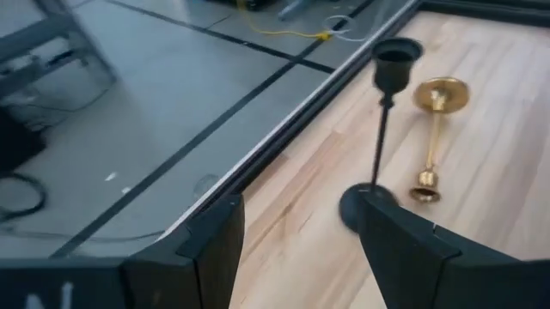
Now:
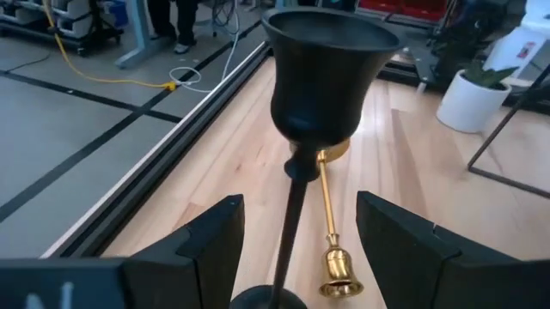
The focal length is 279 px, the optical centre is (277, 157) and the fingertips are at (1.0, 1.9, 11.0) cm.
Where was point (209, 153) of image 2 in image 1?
[350, 99]
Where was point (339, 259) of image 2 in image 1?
[428, 176]
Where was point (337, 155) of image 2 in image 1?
[456, 108]
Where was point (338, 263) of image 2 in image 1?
[426, 178]
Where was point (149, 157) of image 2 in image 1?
[303, 106]
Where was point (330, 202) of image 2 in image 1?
[436, 143]
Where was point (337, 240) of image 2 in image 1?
[432, 167]
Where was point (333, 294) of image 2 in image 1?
[419, 199]
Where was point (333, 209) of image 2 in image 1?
[436, 150]
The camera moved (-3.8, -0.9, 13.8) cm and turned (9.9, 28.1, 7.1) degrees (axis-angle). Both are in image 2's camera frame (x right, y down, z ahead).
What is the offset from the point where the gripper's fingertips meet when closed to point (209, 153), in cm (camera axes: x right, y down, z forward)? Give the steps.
Same point in image 1: (350, 99)
Lens distortion: small
Without the rotation = (350, 99) rotated by (-9.9, -28.1, -7.1) degrees = (206, 149)
Parallax in y = 149 - 153 = -4 px, too small to triangulate
Estimated depth ~ 33.3 cm
Right of the camera = (x - centre x) * depth / focal length = (209 - 277) * 33.3 / 279 = -8.1 cm
Down from the camera = (y - centre y) * depth / focal length = (153 - 157) * 33.3 / 279 = -0.5 cm
Offset = (right, down, depth) - fingertips = (-8.1, -0.5, 33.3) - (1.0, 1.9, 11.0) = (-9.1, -2.4, 22.3) cm
Would closing now pinch that exact spot? no
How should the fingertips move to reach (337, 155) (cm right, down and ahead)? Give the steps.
Same point in image 1: (456, 108)
Lens distortion: small
Without the rotation = (456, 108) rotated by (-9.9, -28.1, -7.1) degrees = (295, 151)
Parallax in x = 295 - 337 = -42 px
Pixels from centre = 295 - 277 = 18 px
Depth = (focal length * move right - pixels from centre * move ahead) / parallax = (279 * (-3.8) - 18 * 13.8) / (-42) = (-1060.2 - 248.4) / (-42) = -1308.6 / (-42) = 31.2 cm
Right of the camera = (x - centre x) * depth / focal length = (337 - 277) * 31.2 / 279 = 6.7 cm
Down from the camera = (y - centre y) * depth / focal length = (155 - 157) * 31.2 / 279 = -0.2 cm
Offset = (right, down, depth) - fingertips = (6.7, -0.2, 31.2) - (1.0, 1.9, 11.0) = (5.7, -2.1, 20.2) cm
Would closing now pinch that exact spot? no
